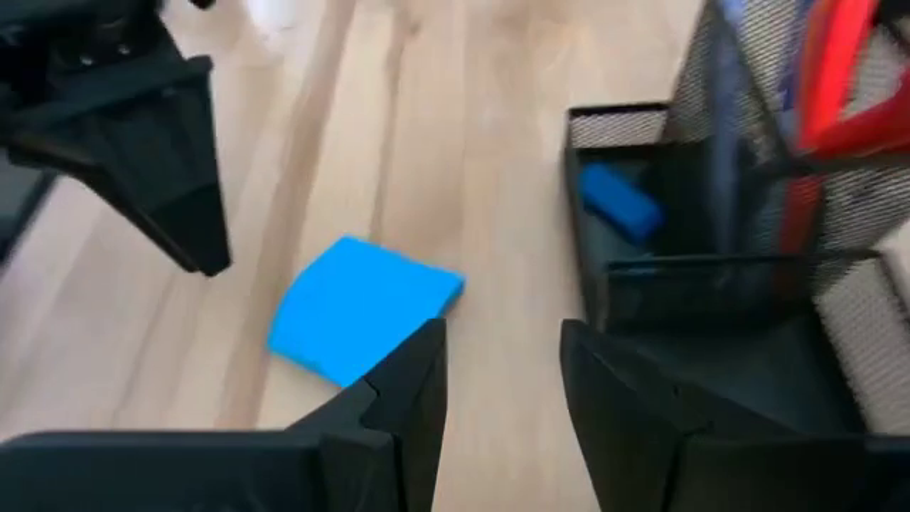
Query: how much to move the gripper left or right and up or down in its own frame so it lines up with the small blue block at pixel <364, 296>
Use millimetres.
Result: left 56 mm; down 41 mm
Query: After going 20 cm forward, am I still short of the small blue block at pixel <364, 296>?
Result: no
